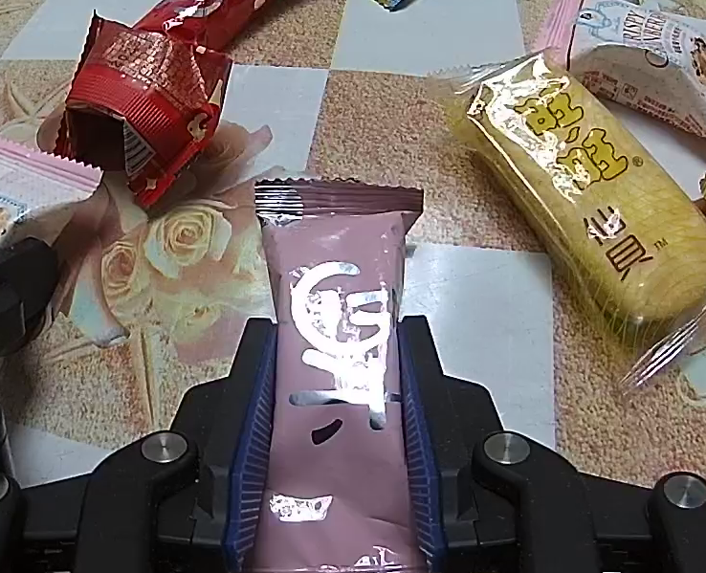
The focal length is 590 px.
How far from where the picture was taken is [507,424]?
12.3 cm

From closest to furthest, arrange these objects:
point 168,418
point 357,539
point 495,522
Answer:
point 495,522
point 357,539
point 168,418

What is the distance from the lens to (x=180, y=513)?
74 mm

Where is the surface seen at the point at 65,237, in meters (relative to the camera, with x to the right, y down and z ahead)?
(-0.077, -0.011, 0.144)

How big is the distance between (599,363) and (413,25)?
0.425 ft

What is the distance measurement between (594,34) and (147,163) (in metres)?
0.139

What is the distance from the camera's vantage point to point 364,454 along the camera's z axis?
0.341 ft

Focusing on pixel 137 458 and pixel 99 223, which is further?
pixel 99 223

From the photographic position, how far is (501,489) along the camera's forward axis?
0.252 ft

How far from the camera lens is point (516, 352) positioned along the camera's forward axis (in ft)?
0.429

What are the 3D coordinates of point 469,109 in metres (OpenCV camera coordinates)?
(0.031, -0.045, 0.146)

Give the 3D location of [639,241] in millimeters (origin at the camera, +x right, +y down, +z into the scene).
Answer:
(67, -8, 126)

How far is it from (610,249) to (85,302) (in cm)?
12.6

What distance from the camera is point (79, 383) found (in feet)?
0.413

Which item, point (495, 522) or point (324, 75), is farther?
point (324, 75)

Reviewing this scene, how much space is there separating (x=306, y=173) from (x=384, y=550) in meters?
0.097

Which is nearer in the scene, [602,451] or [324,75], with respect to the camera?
[602,451]

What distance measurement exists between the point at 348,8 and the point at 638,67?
104 mm

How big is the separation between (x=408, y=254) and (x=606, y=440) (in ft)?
0.213

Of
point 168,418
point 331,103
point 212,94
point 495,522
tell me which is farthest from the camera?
point 331,103

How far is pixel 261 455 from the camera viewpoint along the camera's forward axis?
9.7 centimetres

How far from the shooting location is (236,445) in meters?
0.084

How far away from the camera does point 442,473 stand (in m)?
0.078
